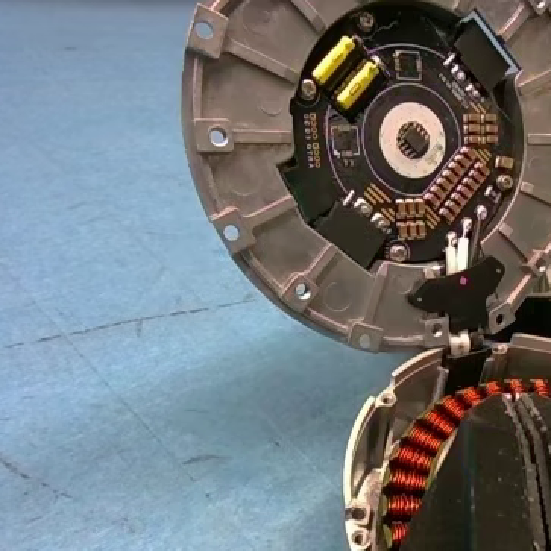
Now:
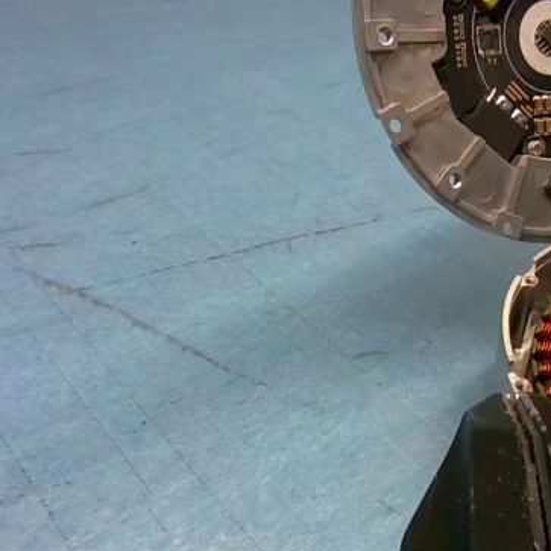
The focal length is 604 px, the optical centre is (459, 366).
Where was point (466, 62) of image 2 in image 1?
[319, 163]
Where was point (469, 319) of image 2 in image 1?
[327, 421]
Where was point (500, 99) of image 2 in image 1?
[358, 202]
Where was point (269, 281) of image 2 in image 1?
[105, 368]
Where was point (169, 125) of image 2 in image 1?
[33, 181]
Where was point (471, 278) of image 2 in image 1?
[338, 373]
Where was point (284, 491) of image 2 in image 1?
out of view
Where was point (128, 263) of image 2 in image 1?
out of view
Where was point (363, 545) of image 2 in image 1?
out of view
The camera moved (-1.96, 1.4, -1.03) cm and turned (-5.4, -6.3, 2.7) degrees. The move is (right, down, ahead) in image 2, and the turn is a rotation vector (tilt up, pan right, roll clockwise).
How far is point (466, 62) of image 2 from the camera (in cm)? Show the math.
In image 1: (319, 163)
Lens distortion: small
Corrected for the turn = (319, 163) rotated by (5.4, 6.3, -2.7) degrees = (373, 108)
Parallax in x = 373 - 466 = -93 px
Pixels from centre = 373 - 459 = -86 px
Depth = (focal length * move right - pixels from centre * move ahead) / parallax = (604 * (-1.96) - (-86) * (-1.03)) / (-93) = (-1183.84 - 88.58) / (-93) = -1272.42 / (-93) = 13.7 cm
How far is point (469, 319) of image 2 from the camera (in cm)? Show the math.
In image 1: (327, 421)
Lens distortion: small
Corrected for the turn = (327, 421) rotated by (5.4, 6.3, -2.7) degrees = (397, 368)
Parallax in x = 397 - 469 = -72 px
Pixels from centre = 397 - 459 = -62 px
Depth = (focal length * move right - pixels from centre * move ahead) / parallax = (604 * (-1.96) - (-62) * (-1.03)) / (-72) = (-1183.84 - 63.86) / (-72) = -1247.7 / (-72) = 17.3 cm
